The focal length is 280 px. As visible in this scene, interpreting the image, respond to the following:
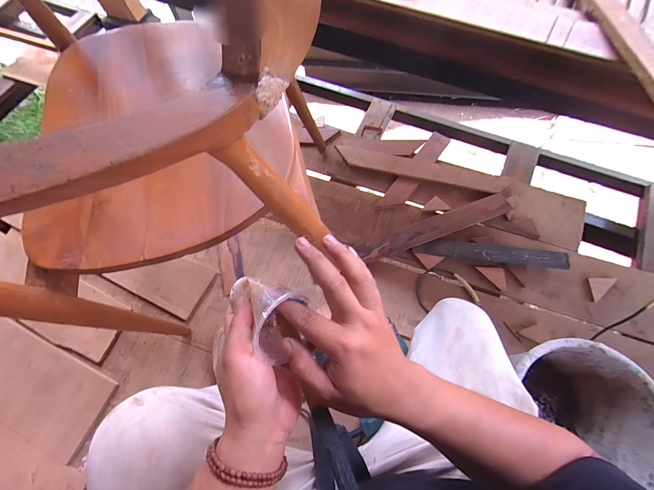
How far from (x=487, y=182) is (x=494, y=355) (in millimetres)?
558

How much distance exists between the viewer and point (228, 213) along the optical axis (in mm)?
395

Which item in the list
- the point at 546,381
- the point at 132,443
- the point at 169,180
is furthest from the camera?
the point at 546,381

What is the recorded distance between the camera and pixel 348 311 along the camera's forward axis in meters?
0.24

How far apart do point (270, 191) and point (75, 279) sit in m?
0.36

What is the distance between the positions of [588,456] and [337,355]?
28.2 centimetres

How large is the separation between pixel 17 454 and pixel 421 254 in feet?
3.70

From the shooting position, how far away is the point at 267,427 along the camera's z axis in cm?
24.0

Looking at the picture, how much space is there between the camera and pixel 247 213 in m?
0.40

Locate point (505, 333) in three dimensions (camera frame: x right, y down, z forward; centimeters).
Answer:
(46.4, 23.0, 73.9)

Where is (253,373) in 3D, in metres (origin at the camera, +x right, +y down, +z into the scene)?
(-0.062, 0.108, 0.240)

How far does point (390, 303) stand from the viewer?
0.79 metres

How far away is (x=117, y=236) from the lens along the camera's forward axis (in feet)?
1.26

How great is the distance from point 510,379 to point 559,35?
503 mm

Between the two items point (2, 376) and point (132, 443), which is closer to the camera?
point (132, 443)

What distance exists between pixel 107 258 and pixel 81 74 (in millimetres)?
367

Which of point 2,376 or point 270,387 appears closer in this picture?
point 270,387

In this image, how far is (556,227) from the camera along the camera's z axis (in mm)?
828

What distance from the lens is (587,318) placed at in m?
0.72

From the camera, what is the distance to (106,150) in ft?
0.60

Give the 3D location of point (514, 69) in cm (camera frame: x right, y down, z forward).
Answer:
(33.2, -31.2, 50.5)

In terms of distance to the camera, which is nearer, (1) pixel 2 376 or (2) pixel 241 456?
(2) pixel 241 456

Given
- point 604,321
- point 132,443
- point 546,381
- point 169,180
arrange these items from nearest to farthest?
point 132,443, point 169,180, point 546,381, point 604,321
